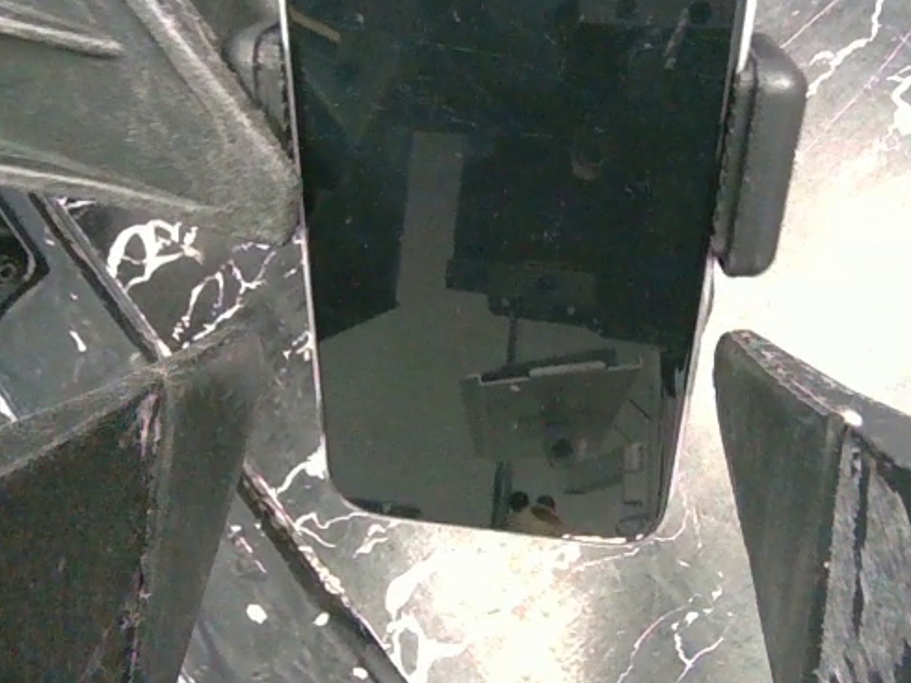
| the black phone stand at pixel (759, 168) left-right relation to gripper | right |
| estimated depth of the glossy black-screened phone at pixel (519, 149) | 118mm |
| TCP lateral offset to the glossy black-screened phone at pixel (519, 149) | 7mm right |
